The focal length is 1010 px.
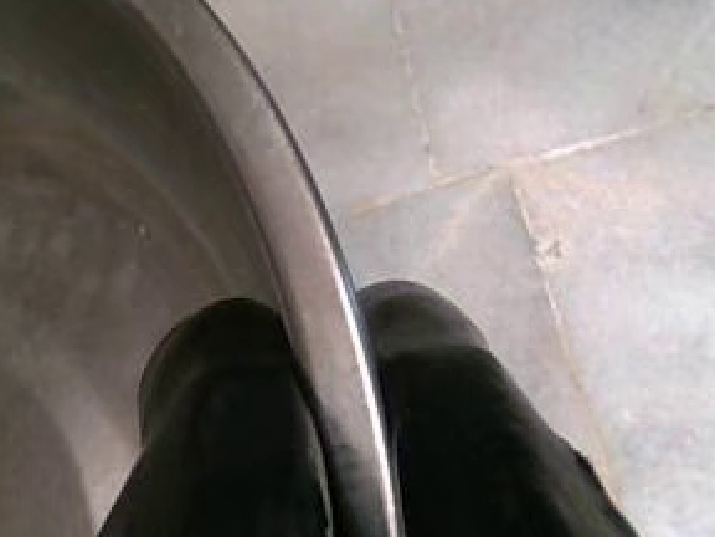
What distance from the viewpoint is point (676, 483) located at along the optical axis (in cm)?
64.8

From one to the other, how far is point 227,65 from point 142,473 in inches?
1.46

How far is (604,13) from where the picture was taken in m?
0.695

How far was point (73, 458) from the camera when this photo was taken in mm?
123

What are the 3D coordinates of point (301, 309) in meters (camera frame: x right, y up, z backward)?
(-0.004, -0.003, -0.072)

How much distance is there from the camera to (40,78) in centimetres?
12.6

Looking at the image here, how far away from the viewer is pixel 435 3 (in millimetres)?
714

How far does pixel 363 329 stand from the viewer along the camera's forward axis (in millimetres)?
71

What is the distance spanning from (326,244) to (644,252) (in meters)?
0.624

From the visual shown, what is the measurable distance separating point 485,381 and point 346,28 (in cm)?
67.1

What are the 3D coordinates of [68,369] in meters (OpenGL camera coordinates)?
(-0.038, -0.013, -0.127)

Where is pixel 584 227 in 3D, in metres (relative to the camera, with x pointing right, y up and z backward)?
(0.146, 0.026, -0.678)

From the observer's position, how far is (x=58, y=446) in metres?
0.125

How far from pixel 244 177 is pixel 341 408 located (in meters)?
0.022

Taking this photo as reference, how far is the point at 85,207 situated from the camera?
0.420ft

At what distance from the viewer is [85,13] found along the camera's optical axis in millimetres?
105
